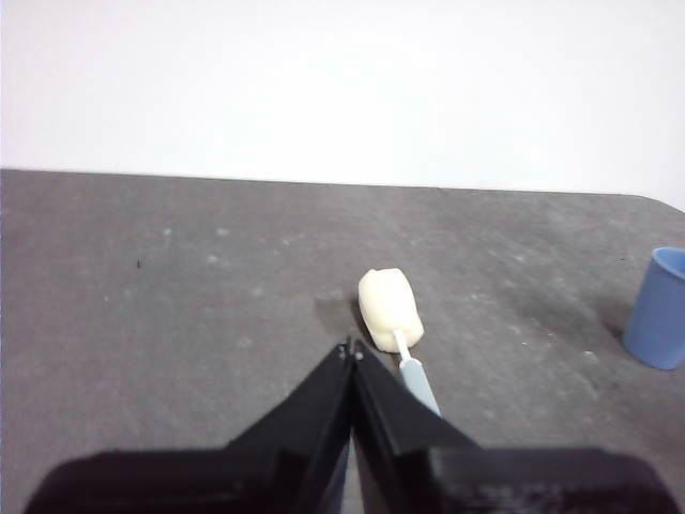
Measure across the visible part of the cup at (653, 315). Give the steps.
Physical size: about 12.2 cm
Edge pixels: (653, 251), (653, 366)
Apparent size = 366 - 251 = 115 px
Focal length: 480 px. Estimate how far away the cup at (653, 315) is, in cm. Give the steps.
Depth = focal length * physical size / apparent size = 480 * 12.2 / 115 = 50.9 cm
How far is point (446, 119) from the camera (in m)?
0.840
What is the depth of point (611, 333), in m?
0.559
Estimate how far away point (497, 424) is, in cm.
39.9
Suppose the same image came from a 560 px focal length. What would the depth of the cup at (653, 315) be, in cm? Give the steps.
Depth = focal length * physical size / apparent size = 560 * 12.2 / 115 = 59.4 cm
